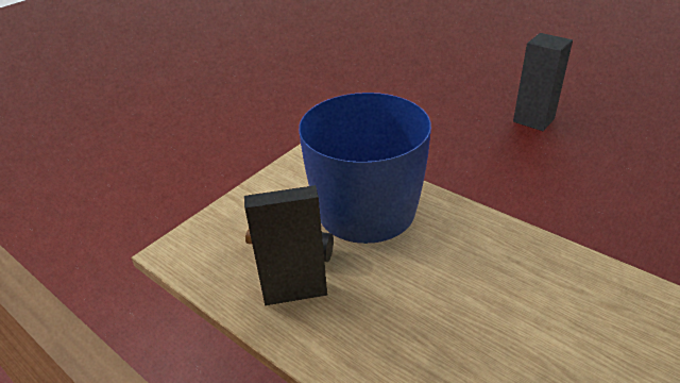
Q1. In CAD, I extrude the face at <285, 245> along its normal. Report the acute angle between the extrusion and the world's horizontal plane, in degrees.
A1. 0

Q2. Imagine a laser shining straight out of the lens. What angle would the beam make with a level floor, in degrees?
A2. 38

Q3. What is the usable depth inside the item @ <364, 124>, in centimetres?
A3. 21

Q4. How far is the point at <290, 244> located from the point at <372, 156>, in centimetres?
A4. 39

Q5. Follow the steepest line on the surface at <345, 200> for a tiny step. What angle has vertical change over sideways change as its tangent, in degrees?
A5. 85

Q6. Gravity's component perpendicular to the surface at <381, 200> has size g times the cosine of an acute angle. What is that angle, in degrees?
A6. 85

